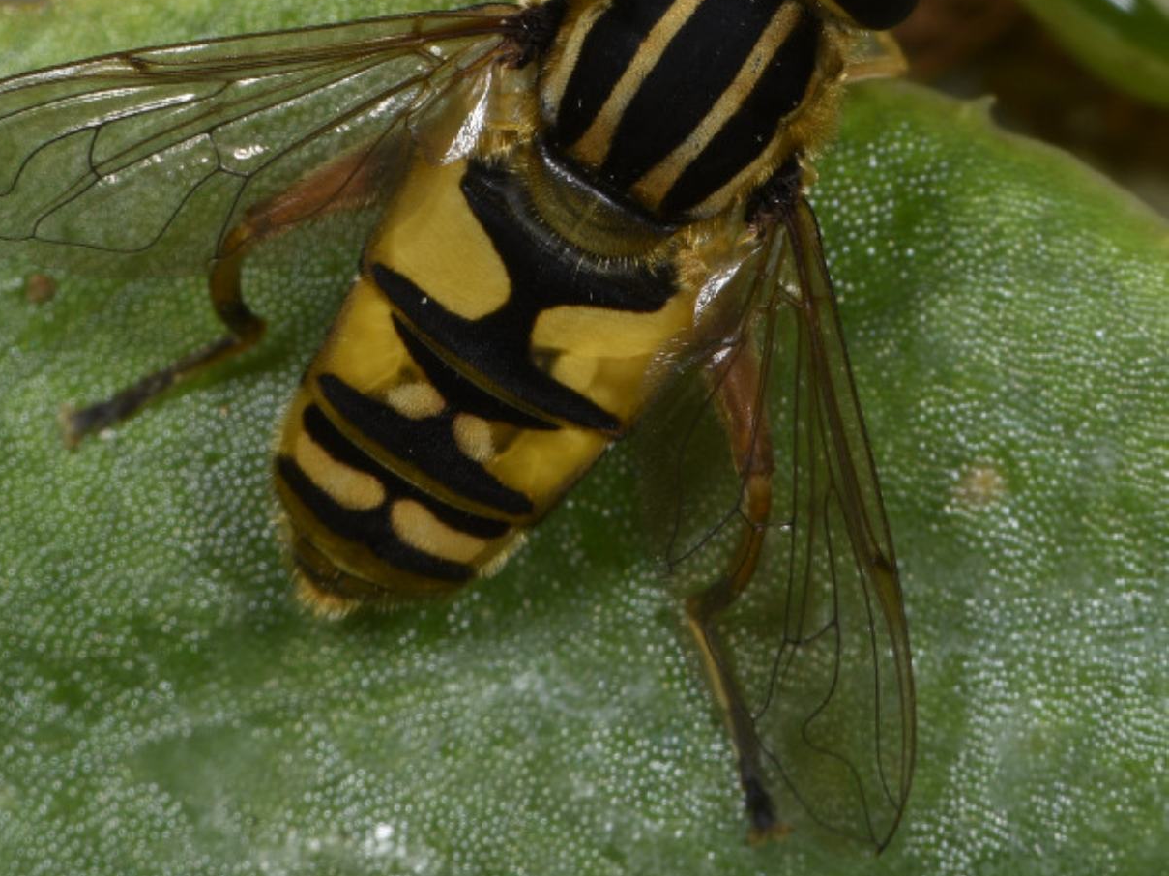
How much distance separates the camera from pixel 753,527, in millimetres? 46 millimetres.
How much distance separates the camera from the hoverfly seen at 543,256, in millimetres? 45 millimetres.
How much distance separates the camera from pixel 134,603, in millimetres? 47 millimetres.
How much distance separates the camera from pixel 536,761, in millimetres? 46 millimetres.
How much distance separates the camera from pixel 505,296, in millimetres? 45 millimetres.
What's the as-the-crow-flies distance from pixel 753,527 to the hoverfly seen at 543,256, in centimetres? 0.5 centimetres.
